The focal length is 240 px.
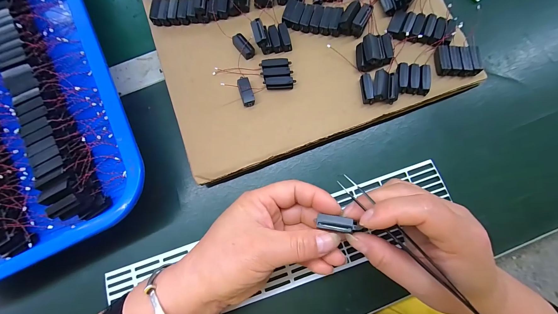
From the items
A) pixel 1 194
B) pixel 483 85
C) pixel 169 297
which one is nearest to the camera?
pixel 169 297

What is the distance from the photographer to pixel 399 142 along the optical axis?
250mm

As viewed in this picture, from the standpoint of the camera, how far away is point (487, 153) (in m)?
0.243

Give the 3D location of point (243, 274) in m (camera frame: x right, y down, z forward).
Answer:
(-0.023, 0.076, 0.157)

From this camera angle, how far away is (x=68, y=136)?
234 mm

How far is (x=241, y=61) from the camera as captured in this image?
0.832ft

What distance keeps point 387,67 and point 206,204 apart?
0.225 metres

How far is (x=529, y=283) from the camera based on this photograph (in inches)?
34.99

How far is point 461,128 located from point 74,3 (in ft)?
1.354

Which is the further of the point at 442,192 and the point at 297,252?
the point at 442,192

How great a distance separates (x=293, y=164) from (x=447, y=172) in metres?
0.152

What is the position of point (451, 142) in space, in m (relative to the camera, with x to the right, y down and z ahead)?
(0.174, -0.015, 0.246)

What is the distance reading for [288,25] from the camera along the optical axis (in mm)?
259

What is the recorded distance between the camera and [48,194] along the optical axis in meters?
0.213

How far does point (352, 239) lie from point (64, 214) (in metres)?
0.250

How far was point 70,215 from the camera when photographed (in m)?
0.222

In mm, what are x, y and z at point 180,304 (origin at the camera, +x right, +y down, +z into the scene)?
(-66, 99, 163)

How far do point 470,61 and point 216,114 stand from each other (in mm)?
256

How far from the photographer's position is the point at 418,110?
252mm

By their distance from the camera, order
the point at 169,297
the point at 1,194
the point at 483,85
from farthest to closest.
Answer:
the point at 483,85 > the point at 1,194 > the point at 169,297

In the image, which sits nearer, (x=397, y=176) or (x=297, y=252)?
(x=297, y=252)

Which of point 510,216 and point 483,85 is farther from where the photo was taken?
point 483,85

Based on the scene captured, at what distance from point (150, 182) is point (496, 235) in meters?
0.340
